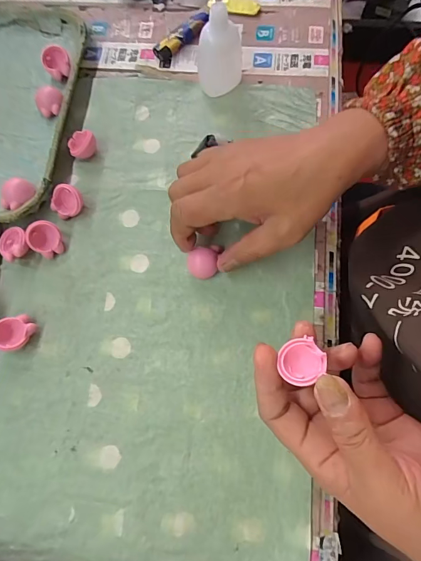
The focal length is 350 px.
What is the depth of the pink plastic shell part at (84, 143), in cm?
34.9
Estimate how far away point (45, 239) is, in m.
0.31
